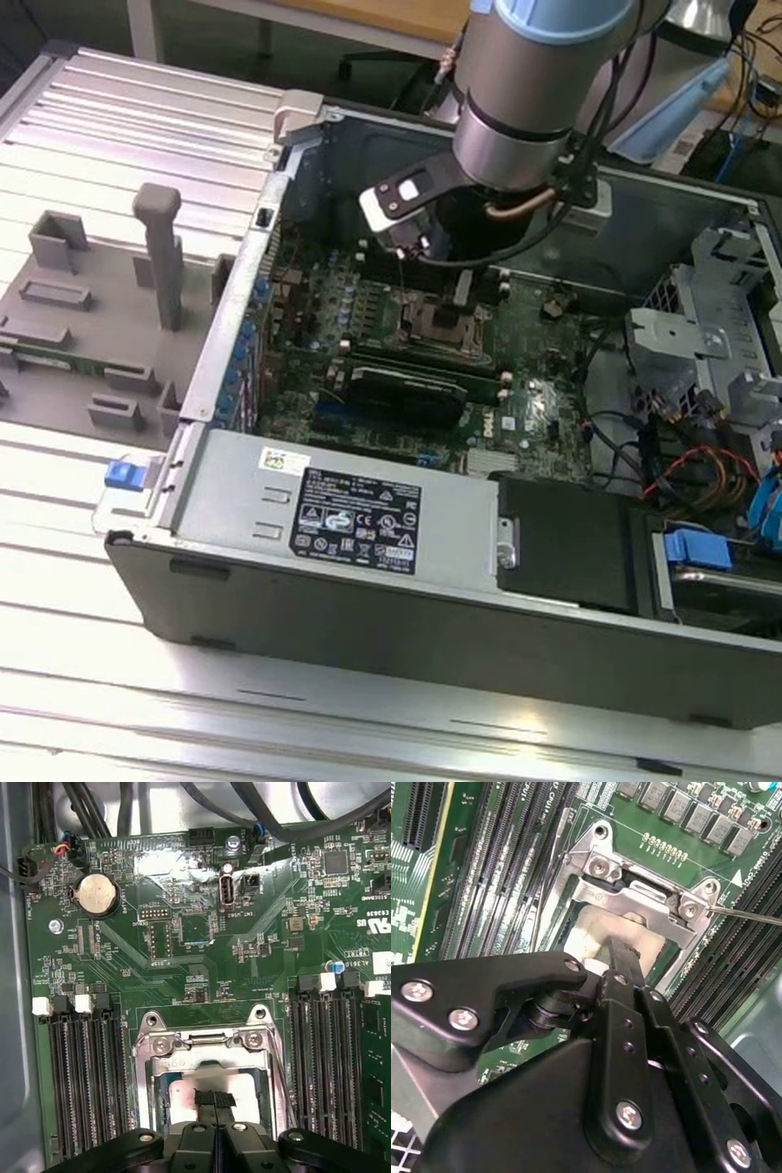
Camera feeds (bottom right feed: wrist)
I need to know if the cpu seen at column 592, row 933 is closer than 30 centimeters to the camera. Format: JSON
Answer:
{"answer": true}
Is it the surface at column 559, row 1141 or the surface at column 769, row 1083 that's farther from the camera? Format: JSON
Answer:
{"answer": "surface at column 769, row 1083"}
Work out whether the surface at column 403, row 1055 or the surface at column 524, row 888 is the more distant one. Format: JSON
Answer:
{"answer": "surface at column 524, row 888"}
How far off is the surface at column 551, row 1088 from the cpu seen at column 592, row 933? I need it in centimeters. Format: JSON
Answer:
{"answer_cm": 9.2}
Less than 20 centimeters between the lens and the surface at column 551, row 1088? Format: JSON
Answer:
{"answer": true}
